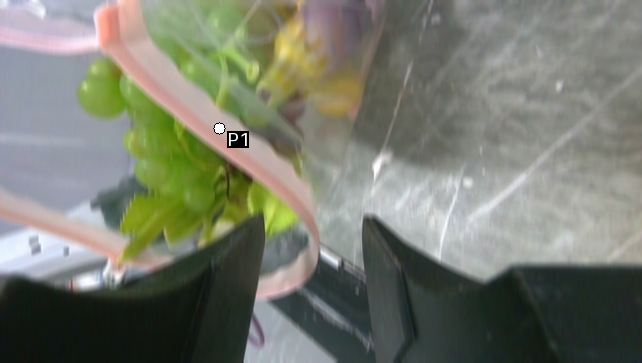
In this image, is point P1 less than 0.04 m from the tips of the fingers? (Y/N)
N
